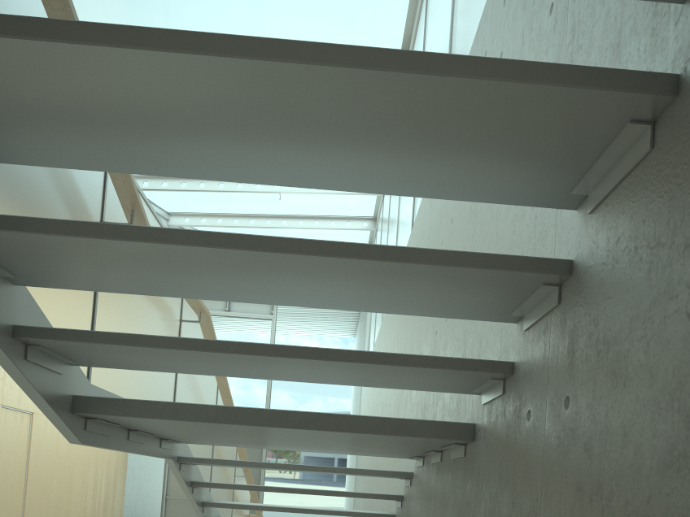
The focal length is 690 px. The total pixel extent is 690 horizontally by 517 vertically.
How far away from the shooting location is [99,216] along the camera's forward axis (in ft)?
9.69

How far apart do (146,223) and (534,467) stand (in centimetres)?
200

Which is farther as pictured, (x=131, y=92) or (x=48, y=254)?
(x=48, y=254)

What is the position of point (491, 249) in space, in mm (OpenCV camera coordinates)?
(541, -26, 2650)

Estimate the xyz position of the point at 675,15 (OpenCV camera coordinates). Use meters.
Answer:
(0.57, -0.40, 1.35)

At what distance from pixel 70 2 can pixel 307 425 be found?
1.48 metres

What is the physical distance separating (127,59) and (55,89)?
195mm

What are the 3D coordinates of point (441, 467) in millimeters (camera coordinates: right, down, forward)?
(467, 980, 3204)

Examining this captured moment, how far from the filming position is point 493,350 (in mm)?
2405

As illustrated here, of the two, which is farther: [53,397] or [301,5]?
[301,5]

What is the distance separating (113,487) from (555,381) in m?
12.8

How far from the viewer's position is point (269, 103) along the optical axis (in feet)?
4.58

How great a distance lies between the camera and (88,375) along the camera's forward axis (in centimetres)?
277

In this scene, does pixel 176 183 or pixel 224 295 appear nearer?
pixel 224 295

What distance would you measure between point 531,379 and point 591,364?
44 cm

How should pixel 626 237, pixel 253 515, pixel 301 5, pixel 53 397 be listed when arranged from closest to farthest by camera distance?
1. pixel 626 237
2. pixel 53 397
3. pixel 301 5
4. pixel 253 515

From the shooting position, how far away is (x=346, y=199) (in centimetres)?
1278

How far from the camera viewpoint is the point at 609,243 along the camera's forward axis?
148cm

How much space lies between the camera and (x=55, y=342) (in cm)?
212

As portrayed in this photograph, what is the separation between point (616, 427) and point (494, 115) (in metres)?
0.62

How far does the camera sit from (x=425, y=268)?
5.62ft

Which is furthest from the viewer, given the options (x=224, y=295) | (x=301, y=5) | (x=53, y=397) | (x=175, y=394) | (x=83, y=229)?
(x=301, y=5)

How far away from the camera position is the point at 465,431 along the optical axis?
2.54 metres
